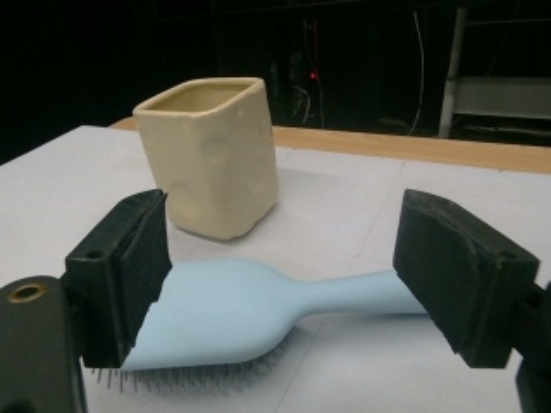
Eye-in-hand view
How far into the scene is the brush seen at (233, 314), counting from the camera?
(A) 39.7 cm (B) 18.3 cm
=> B
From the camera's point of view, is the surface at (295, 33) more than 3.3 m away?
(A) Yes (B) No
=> B
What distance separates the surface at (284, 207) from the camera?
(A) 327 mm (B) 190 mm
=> A
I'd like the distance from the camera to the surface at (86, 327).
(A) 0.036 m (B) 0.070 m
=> B
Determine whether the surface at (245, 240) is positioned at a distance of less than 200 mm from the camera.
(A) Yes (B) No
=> B
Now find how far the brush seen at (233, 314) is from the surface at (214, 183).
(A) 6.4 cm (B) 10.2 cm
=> B
